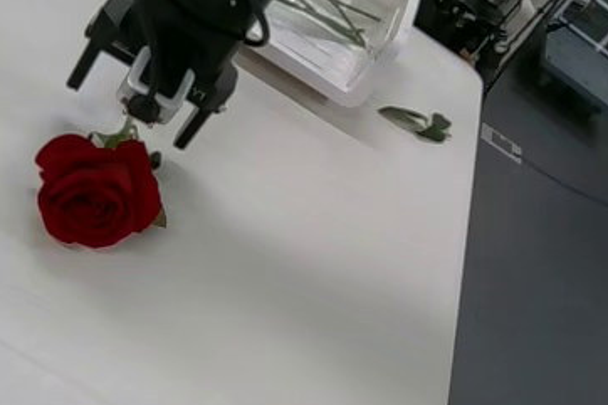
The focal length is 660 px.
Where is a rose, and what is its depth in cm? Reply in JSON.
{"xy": [98, 190], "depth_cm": 46.7}
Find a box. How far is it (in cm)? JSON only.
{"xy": [338, 32], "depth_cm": 94.2}
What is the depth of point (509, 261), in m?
2.234
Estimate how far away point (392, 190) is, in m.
0.760
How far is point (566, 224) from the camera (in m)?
2.634
